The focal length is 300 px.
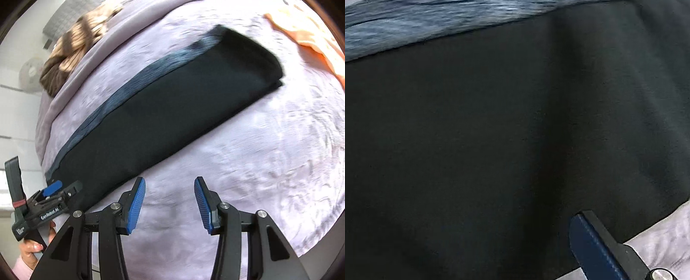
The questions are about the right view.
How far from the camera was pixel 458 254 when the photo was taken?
15.6 centimetres

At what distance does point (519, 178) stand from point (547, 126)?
1.37 inches

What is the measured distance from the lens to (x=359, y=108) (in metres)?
0.158

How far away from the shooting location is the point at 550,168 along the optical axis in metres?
0.177

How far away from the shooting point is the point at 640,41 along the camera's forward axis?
0.694 feet

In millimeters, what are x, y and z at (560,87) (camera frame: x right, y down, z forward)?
(27, -32, 188)

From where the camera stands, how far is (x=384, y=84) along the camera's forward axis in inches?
6.45

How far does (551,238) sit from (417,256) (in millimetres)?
76

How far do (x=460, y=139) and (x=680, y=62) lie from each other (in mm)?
185

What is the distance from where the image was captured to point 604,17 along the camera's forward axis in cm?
20.7

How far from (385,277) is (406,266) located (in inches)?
0.56

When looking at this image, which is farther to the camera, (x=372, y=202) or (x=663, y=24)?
(x=663, y=24)

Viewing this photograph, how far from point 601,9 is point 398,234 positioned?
0.204 m

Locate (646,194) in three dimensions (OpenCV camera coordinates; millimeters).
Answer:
(87, 36, 187)

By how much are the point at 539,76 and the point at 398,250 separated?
132mm

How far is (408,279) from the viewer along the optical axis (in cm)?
14.8

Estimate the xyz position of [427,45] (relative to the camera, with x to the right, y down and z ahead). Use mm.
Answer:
(-54, -58, 175)

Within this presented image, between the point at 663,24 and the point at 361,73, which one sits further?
the point at 663,24

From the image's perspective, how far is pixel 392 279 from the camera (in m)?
0.146

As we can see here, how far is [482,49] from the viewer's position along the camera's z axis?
7.16 inches
